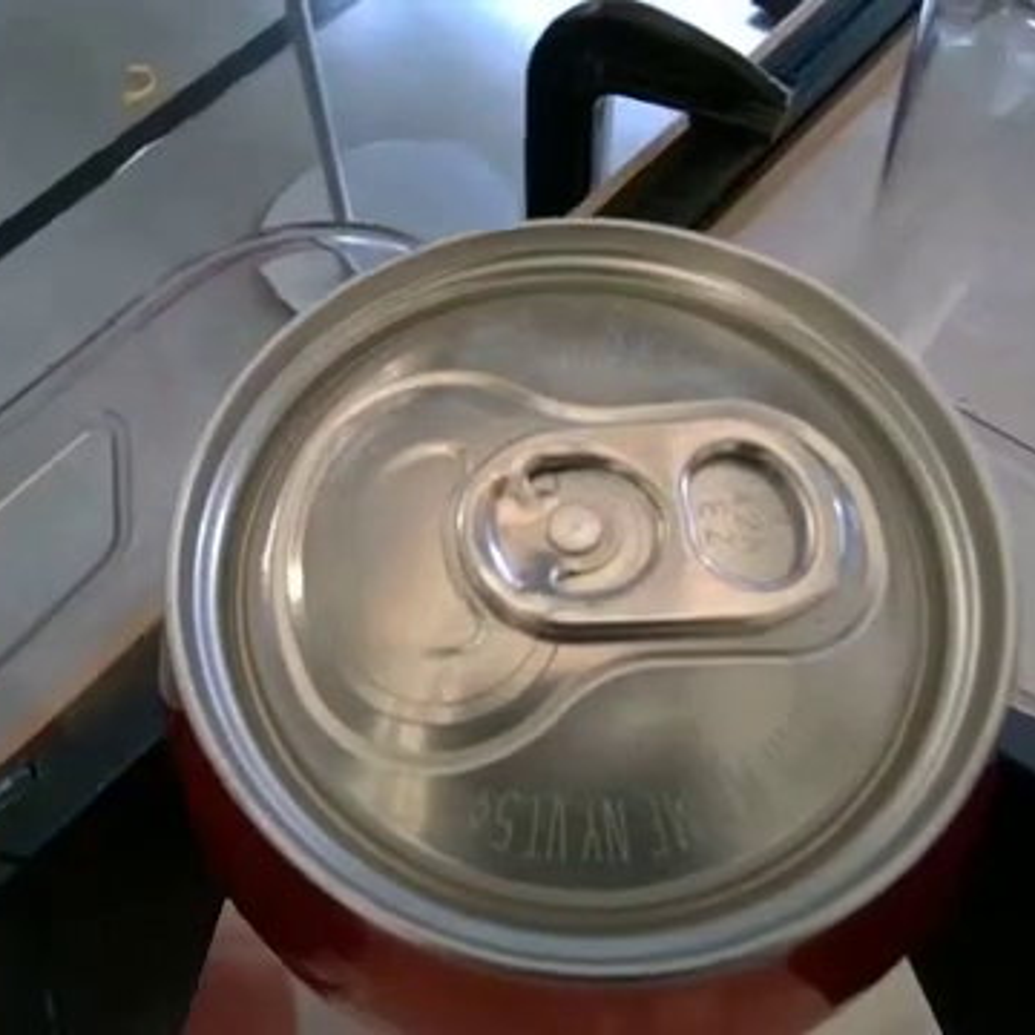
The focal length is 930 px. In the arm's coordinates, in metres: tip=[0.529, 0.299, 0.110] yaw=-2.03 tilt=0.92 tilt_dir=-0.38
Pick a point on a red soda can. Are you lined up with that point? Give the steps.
Red soda can: pixel (579, 576)
Going straight down, the gripper lands at: (514, 690)
Gap right in the picture ≈ 0.005 m
Gap up in the picture ≈ -0.012 m (as if seen from straight overhead; perspective puts the point's pixel above the landing spot)
Picture right, in the arm's axes = (cos(yaw), sin(yaw)) = (cos(-2.03), sin(-2.03)) = (-0.443, -0.896)
Picture up, in the arm's axes = (-sin(yaw), cos(yaw)) = (0.896, -0.443)
Move = gap right × picture right + gap up × picture up = 0.005 × (-0.443, -0.896) + (-0.012) × (0.896, -0.443) = (-0.013, 0.001) m
Target = tip + move = (0.529, 0.299) + (-0.013, 0.001) = (0.516, 0.300) m
Length of the move = √((-0.013)² + 0.001²) = 0.013 m
Lined up (within 0.02 m)? 0.013 < 0.02, so yes
